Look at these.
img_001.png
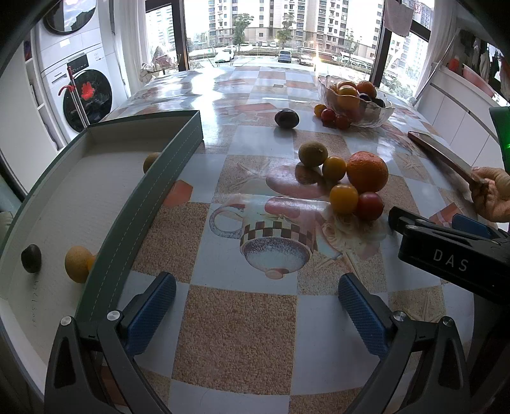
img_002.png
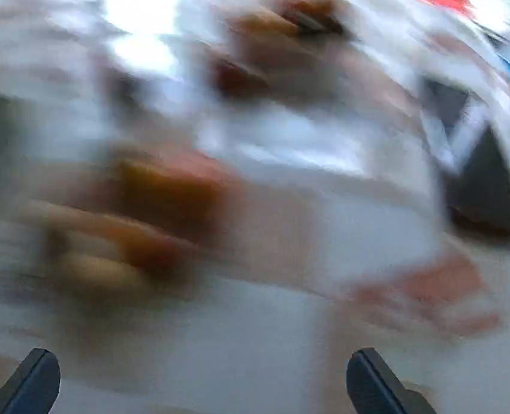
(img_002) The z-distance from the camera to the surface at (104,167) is 22.0 cm.
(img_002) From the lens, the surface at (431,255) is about 20.0 cm away.
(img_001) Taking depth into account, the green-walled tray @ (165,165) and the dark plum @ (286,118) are 14.4 cm apart.
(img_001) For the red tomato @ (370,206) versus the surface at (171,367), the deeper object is the red tomato @ (370,206).
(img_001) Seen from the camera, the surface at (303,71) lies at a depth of 42.9 cm.
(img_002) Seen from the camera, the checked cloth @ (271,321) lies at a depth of 16.9 cm.
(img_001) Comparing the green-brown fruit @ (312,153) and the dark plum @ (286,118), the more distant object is the dark plum.
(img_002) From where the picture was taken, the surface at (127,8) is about 37.8 cm away.
